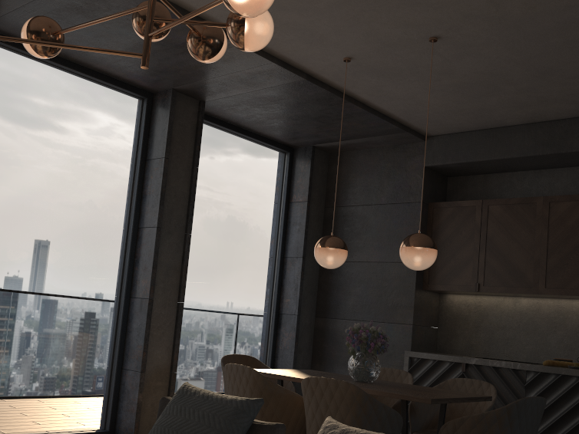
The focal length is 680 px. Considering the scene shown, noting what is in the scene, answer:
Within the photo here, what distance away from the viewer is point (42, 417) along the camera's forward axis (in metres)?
5.11

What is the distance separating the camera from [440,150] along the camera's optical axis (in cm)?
660

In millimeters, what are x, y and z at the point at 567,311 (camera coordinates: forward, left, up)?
(6013, -2470, -843)

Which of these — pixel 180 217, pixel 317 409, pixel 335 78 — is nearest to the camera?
pixel 317 409

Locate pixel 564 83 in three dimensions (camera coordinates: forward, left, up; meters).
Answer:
(5.12, -2.04, 0.99)

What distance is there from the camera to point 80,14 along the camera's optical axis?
4542 millimetres

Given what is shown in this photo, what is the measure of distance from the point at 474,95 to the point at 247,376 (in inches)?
119

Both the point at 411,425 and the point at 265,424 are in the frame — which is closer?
the point at 265,424

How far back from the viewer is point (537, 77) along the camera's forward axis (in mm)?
5050

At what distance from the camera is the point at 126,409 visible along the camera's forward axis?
5495 millimetres

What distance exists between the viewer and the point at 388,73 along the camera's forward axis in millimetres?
5215

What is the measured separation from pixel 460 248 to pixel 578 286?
1.14 m

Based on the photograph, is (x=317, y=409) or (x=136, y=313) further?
(x=136, y=313)

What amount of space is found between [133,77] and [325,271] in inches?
114

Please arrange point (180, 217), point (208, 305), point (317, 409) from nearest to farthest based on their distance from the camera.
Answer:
point (317, 409) → point (180, 217) → point (208, 305)

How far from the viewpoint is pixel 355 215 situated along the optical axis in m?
7.13

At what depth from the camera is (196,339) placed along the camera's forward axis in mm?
6314

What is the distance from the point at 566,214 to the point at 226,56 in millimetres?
3160

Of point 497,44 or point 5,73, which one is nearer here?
point 497,44

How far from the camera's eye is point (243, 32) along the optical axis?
2668mm

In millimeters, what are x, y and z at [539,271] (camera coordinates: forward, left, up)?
(5893, -2168, -478)

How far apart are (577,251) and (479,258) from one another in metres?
0.87

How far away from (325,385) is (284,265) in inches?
144
